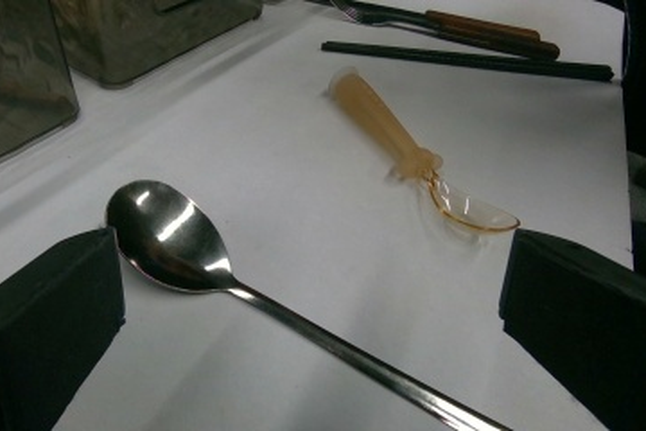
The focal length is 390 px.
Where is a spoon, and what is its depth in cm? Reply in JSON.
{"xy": [465, 211], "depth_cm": 19.2}
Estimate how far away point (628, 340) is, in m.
0.06
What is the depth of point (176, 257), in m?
0.14
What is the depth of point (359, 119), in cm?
22.0
